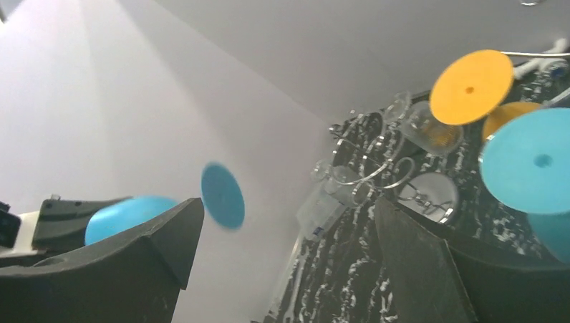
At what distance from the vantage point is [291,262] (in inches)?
38.20

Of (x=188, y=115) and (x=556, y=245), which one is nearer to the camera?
(x=556, y=245)

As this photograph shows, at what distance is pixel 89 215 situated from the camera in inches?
15.77

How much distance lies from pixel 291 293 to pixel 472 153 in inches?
23.75

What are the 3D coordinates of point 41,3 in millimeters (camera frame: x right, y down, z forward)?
(-611, -395, 786)

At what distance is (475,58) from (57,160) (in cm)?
88.8

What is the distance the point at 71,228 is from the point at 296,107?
86.4 centimetres

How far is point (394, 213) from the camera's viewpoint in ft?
0.402

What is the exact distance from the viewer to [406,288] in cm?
10.9

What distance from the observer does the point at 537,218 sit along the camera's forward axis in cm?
25.4

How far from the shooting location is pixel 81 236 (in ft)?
1.293

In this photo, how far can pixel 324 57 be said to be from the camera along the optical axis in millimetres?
876

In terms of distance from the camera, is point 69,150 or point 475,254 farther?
point 69,150

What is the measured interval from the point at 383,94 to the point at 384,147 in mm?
167

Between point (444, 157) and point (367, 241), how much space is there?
0.874ft

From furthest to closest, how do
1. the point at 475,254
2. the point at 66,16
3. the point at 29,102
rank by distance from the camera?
the point at 66,16 > the point at 29,102 > the point at 475,254

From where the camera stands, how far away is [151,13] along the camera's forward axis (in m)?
0.917

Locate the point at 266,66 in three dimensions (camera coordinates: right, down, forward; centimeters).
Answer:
(-6.2, -31.3, 102.3)

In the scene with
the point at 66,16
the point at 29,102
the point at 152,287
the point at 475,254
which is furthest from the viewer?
the point at 66,16

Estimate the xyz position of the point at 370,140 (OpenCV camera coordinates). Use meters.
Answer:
(0.262, -0.066, 0.945)

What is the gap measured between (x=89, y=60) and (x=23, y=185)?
350 mm

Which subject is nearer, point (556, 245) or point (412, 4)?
point (556, 245)

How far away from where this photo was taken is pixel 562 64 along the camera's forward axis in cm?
54.1
